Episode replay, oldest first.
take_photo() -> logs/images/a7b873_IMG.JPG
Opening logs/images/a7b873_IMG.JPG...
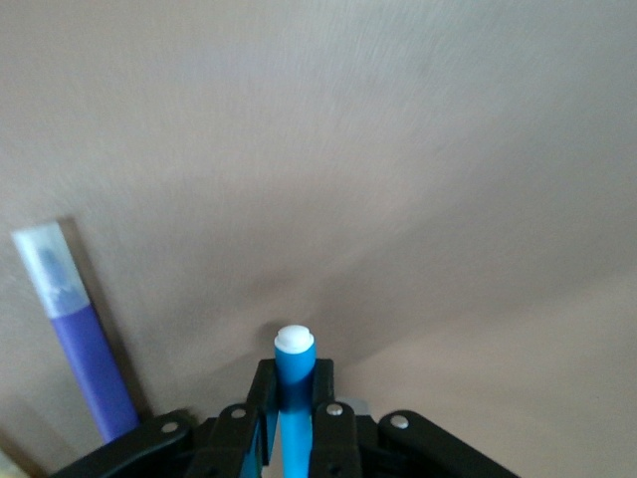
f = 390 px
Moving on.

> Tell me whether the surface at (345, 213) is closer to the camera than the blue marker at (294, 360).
no
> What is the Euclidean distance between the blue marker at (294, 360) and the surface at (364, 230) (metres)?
0.062
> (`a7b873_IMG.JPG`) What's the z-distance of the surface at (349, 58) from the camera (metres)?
0.150
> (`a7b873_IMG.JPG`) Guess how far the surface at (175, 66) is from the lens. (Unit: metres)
0.145
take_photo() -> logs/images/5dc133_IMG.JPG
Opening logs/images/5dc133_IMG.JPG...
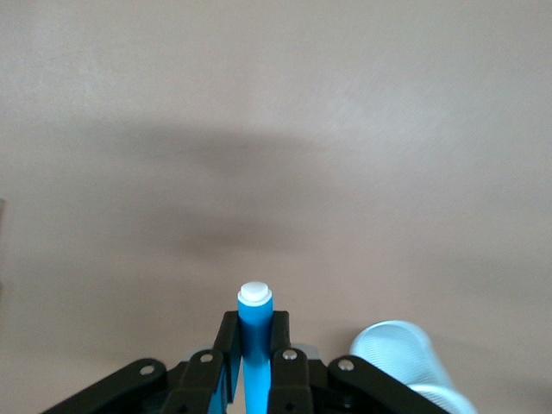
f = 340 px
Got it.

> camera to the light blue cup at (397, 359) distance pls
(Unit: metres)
0.308
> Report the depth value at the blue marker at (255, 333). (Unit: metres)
0.148
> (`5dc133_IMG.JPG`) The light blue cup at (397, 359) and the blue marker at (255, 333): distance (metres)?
0.217
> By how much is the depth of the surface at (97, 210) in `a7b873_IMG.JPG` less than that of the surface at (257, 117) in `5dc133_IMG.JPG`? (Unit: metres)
0.169
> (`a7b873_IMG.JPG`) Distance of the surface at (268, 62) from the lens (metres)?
0.148
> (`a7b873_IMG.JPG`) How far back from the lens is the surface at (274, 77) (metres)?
0.149
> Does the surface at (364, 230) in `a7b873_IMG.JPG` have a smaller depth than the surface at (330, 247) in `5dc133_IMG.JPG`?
yes
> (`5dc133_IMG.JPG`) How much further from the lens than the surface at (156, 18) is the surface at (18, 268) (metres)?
0.065
